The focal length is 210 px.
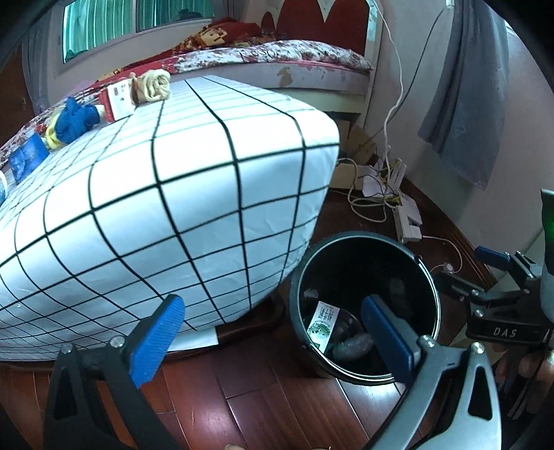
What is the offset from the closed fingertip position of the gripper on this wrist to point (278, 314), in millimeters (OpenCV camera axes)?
(16, 117, 260)

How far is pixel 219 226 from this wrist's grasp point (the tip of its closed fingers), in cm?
5.7

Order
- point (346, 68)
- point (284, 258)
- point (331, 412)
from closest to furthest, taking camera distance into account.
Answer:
point (284, 258) < point (331, 412) < point (346, 68)

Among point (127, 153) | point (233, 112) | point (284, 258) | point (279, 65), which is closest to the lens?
point (127, 153)

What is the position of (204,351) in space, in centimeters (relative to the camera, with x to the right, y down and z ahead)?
(-14.6, 25.7, 40.7)

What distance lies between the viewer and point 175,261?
5.97 inches

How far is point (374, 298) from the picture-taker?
0.095 metres

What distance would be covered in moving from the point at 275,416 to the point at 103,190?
0.473 metres

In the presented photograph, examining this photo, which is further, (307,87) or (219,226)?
(307,87)

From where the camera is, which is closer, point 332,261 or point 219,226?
point 219,226

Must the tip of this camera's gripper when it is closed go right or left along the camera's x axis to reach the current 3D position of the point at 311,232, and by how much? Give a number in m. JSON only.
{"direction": "right", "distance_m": 0.041}

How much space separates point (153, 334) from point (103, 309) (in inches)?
5.48

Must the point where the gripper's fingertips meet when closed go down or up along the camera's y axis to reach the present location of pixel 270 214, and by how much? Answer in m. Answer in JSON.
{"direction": "up", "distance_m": 0.051}

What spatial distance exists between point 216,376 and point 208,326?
0.610ft

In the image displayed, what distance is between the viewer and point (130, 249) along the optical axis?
0.116 meters

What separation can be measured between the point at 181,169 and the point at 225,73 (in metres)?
0.621

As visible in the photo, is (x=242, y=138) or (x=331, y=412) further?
(x=331, y=412)

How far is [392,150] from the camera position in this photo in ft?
2.616

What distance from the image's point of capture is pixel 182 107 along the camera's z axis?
0.558 feet

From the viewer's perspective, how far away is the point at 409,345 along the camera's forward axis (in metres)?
0.061

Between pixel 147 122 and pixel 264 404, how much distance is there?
1.651ft

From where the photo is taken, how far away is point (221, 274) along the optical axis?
0.195 metres

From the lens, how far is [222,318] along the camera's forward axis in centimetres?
28.9

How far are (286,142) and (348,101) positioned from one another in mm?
892

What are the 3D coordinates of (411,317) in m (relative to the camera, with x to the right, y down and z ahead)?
(0.252, 0.146, 0.296)

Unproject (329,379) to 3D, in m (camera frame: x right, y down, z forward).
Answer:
(0.129, 0.314, 0.374)

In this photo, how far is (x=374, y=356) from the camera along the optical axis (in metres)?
0.349
